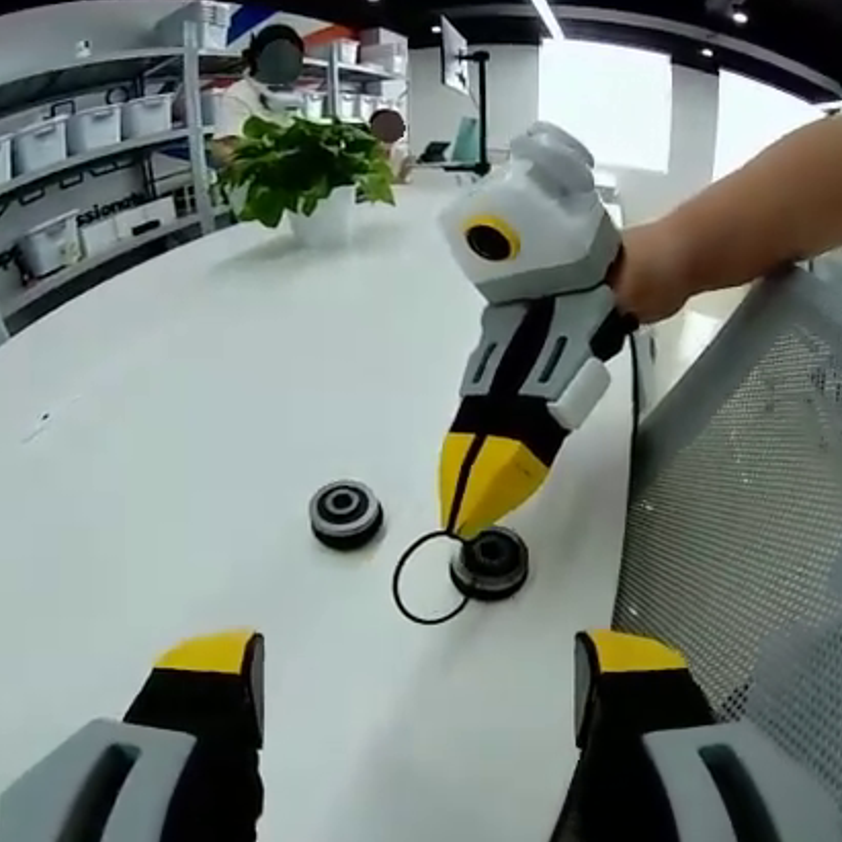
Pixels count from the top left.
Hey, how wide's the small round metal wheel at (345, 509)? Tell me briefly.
About 42 millimetres across.
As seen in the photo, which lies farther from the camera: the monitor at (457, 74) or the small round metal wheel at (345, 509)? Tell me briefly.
The monitor is further away.
